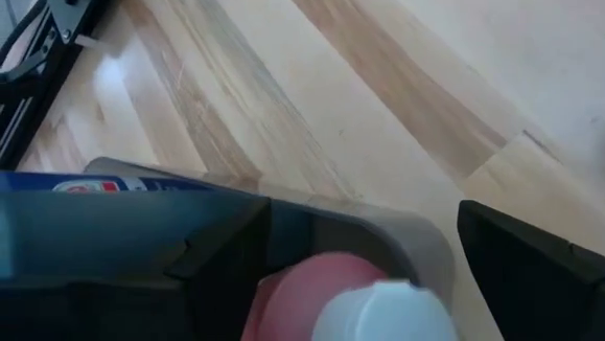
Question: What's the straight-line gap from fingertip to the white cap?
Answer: The white cap is 40mm away.

